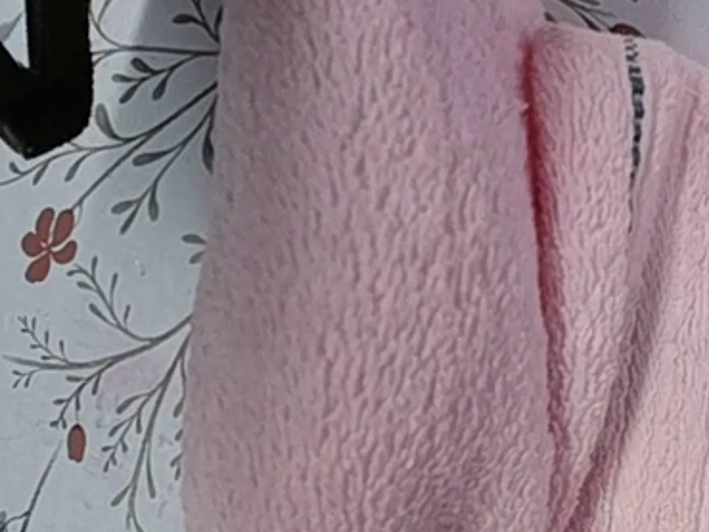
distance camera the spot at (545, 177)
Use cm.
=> 9.6 centimeters
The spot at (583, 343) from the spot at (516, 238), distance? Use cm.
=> 2.1 centimeters
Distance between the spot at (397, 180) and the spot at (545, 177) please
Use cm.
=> 3.0 centimeters
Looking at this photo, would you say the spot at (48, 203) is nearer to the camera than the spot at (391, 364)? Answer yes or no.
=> no
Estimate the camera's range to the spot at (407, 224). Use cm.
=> 7.8 centimeters
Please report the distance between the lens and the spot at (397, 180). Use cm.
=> 7.8 centimeters
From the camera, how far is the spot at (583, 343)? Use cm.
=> 9.3 centimeters
